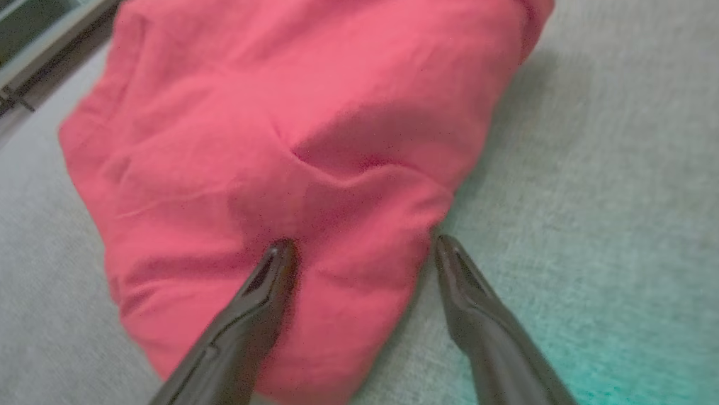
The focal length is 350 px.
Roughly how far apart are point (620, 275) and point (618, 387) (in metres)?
0.03

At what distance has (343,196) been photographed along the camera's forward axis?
9.6cm

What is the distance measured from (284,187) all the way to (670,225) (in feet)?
0.35

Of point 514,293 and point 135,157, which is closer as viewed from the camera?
point 514,293

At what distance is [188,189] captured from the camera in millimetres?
103

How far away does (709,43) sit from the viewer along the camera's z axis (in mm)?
122

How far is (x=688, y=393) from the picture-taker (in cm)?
7.2

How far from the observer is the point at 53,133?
12.72 inches

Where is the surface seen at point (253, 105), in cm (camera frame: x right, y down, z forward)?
(-3.3, -3.0, 10.9)

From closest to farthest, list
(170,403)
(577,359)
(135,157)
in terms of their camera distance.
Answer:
1. (170,403)
2. (577,359)
3. (135,157)

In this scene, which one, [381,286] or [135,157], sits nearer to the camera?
[381,286]

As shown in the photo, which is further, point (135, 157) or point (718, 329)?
point (135, 157)

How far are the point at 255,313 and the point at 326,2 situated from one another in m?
0.10

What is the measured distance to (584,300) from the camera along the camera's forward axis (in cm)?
9.0

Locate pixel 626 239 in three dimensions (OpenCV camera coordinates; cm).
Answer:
(7.4, 1.0, 9.5)

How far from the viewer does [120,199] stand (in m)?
0.12

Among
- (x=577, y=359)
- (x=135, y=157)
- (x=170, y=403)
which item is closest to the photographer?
(x=170, y=403)

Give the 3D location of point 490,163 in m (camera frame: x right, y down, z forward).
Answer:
(0.046, -0.014, 0.124)

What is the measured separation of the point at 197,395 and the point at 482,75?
105mm

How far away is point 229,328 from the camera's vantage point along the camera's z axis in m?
0.07

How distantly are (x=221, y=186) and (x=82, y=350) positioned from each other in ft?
0.43

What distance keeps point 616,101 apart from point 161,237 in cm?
15.8

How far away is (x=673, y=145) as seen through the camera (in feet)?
0.34
